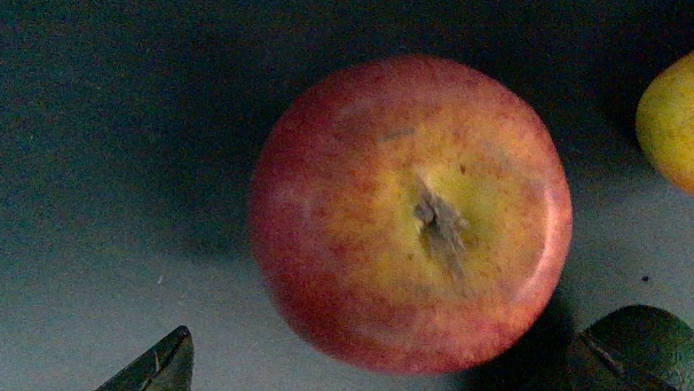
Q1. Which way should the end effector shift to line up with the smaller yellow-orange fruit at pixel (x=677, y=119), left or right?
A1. right

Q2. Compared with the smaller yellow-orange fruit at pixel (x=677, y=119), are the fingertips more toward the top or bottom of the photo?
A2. bottom

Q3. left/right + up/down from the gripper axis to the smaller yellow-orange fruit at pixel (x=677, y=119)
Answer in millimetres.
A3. right 87, up 36

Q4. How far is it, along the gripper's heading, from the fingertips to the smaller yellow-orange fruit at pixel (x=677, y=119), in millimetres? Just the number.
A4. 54

